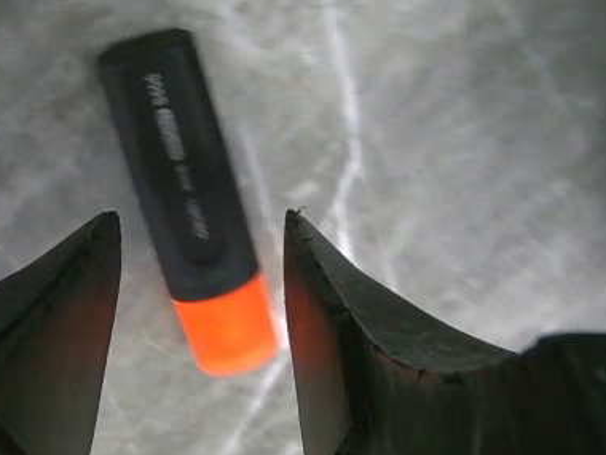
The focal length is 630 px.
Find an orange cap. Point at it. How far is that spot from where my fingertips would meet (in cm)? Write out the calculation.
Where the fingertips would meet: at (198, 228), depth ≈ 14.9 cm
Orange cap: at (228, 328), depth ≈ 18.2 cm
Ahead = object depth − fingertip depth = 18.2 − 14.9 = 3.3 cm
Right of the fingertips ≈ 0.8 cm
Down from the fingertips ≈ 3.3 cm
Distance = √(ahead² + right² + down²) = √(3.3² + 0.8² + 3.3²) = 4.7 cm
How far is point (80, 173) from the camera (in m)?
0.17
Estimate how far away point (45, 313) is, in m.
0.09
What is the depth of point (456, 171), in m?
0.19
